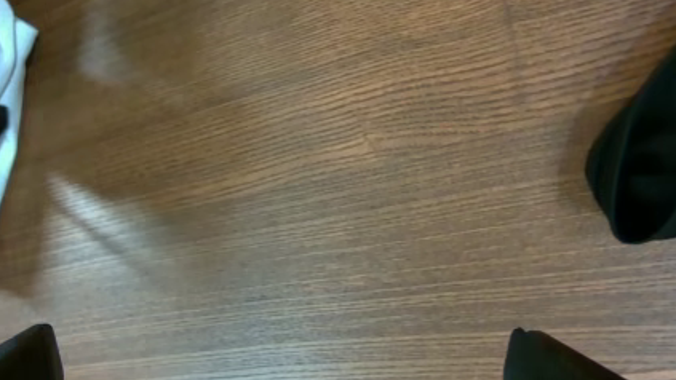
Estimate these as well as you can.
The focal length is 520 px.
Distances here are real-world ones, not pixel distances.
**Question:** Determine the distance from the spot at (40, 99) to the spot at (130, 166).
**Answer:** roughly 78 millimetres

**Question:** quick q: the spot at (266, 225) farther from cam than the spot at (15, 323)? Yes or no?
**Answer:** no

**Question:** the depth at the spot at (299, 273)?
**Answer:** roughly 278 millimetres

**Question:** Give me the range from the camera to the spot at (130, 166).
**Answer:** roughly 296 millimetres

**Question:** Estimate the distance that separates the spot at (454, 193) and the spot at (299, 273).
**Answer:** roughly 90 millimetres

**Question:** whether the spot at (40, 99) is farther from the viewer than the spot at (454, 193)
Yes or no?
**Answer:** yes

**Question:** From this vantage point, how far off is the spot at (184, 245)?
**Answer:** roughly 293 millimetres

